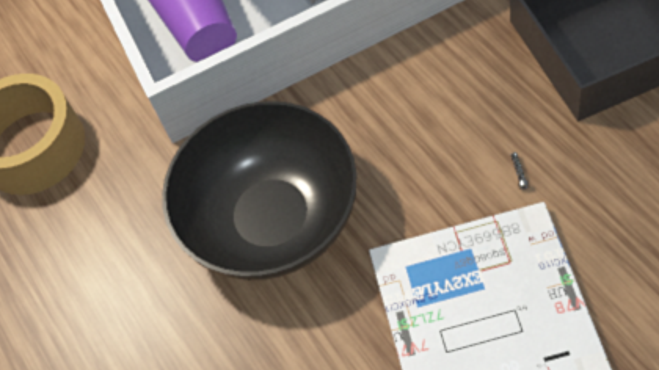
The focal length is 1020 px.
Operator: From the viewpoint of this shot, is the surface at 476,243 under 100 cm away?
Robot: yes
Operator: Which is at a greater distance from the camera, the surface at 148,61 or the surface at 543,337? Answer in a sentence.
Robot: The surface at 148,61 is deeper.
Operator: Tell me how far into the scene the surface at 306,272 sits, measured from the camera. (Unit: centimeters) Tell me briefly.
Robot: Looks like 82.8 cm.
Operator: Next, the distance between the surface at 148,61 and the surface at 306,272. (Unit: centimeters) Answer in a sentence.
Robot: I'd say 26.9 cm.
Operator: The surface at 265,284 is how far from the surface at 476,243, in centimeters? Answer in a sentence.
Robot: My estimate is 17.1 cm.
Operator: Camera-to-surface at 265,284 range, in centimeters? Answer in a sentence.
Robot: It's roughly 82.8 cm from the lens.
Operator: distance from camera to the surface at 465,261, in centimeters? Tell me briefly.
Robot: Around 80.0 cm.
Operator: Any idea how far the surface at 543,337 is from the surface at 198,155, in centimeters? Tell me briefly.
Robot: Roughly 31.4 cm in a straight line.
